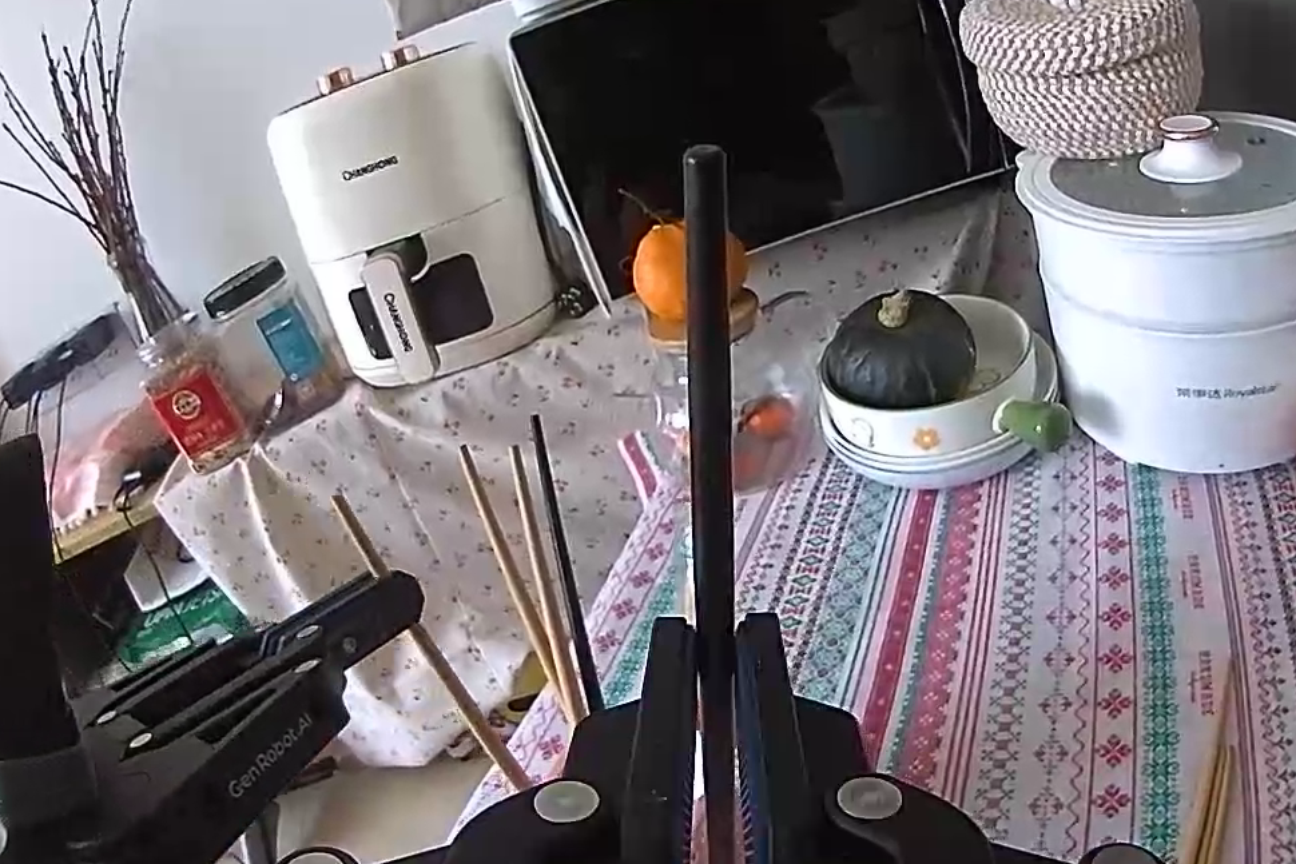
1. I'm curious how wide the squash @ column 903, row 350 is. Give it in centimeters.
10.0 cm.
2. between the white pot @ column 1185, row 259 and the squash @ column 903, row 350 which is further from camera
The squash.
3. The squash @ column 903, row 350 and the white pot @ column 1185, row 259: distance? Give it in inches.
7.6 in.
